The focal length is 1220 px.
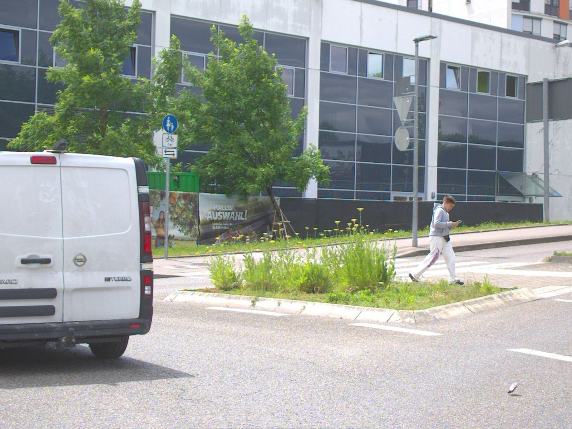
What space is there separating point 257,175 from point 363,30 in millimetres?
16075

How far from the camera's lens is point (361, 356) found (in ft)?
40.5

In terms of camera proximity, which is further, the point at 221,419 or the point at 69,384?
the point at 69,384

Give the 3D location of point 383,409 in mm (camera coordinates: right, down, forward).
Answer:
(738, 1467, 9302)

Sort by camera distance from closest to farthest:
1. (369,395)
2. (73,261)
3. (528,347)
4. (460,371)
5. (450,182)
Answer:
(369,395), (73,261), (460,371), (528,347), (450,182)

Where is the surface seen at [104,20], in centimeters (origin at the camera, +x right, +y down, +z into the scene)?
(-501, -534, 3377)

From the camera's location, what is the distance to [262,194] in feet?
118

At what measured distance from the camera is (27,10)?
39036 millimetres

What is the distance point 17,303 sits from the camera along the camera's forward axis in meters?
10.1

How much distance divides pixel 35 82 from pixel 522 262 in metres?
19.4

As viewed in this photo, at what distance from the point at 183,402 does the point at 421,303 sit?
764 cm

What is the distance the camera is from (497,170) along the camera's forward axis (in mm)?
58098

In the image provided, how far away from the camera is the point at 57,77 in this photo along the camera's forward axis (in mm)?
32282

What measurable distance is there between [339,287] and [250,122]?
785 inches

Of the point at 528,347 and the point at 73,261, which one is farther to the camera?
the point at 528,347

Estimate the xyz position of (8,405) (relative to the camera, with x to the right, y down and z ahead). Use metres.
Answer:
(-2.04, 1.40, 9.01)

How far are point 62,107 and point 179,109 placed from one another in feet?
26.0

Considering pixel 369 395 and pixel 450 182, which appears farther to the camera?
pixel 450 182

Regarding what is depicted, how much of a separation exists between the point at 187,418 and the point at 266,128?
30382mm

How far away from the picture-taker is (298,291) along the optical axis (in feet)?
61.3

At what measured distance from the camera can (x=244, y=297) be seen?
17616mm

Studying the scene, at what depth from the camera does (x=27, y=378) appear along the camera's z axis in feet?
34.5

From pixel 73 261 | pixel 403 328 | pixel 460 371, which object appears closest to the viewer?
pixel 73 261
